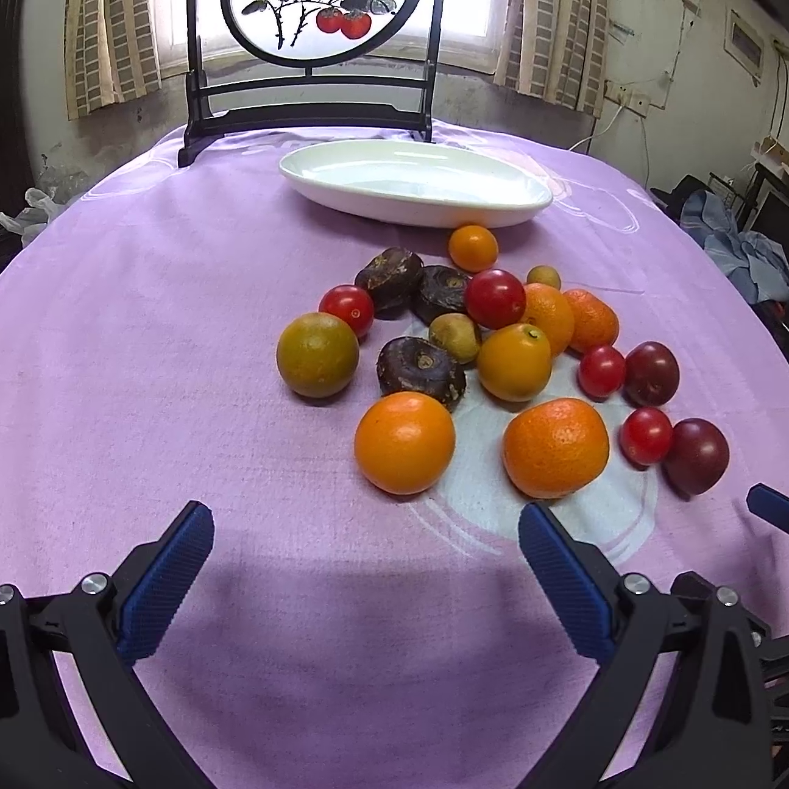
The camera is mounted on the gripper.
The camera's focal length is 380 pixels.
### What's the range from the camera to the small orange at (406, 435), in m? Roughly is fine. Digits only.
0.13

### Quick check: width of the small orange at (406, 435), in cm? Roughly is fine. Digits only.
4

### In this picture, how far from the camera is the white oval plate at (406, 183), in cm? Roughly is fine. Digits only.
34

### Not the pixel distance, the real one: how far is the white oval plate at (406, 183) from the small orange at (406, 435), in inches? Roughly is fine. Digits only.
13

